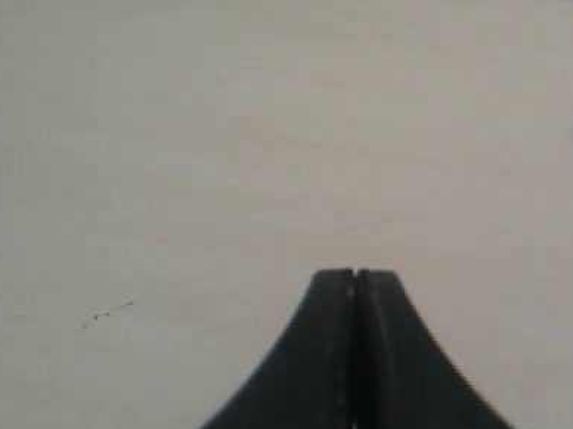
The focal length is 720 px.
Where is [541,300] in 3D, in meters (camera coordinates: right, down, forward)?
(0.126, 0.043, 0.359)

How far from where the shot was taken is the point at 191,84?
0.476 meters

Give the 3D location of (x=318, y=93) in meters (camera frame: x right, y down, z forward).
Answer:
(0.021, -0.081, 0.481)

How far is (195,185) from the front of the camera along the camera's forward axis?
404mm

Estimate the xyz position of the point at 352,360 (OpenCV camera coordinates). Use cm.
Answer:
(0.9, 1.9, 9.6)

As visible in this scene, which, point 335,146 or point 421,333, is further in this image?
point 335,146

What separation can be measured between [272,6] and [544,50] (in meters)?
0.219

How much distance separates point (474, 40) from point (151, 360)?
1.206ft

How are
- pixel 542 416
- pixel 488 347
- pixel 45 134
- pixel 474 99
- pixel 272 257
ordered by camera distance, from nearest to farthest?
pixel 542 416 → pixel 488 347 → pixel 272 257 → pixel 45 134 → pixel 474 99

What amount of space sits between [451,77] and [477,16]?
4.37 inches

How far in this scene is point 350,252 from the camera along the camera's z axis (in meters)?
0.374

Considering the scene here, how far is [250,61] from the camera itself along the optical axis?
1.651ft

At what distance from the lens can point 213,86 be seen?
0.476m

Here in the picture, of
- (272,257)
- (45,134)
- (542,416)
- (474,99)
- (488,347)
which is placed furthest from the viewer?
(474,99)

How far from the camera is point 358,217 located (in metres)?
0.394

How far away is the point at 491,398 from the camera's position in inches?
12.46

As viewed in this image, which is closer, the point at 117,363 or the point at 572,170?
the point at 117,363

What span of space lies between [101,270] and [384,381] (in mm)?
286

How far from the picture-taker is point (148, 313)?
33.9 cm

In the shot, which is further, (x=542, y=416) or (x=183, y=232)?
(x=183, y=232)

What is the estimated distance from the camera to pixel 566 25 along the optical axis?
59.0cm

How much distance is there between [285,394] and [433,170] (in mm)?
361

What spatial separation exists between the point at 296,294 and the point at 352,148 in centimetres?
12.1
